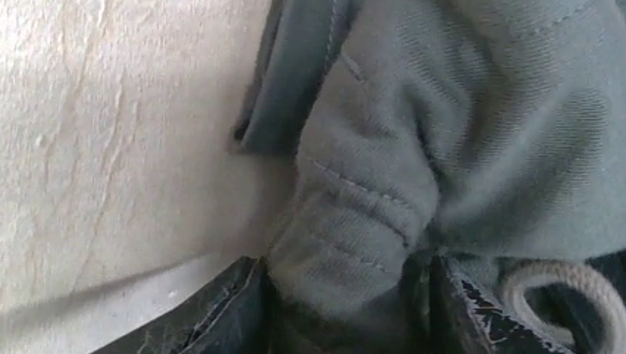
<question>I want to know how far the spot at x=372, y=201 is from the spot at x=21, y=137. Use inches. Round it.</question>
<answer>3</answer>
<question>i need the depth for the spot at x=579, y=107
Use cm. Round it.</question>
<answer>12</answer>
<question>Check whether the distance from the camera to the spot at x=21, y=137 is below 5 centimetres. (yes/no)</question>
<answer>No</answer>
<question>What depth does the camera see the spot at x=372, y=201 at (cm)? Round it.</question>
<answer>12</answer>
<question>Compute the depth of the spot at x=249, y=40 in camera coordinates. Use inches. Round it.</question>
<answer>6</answer>
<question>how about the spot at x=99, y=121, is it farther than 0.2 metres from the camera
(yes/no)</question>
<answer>No</answer>
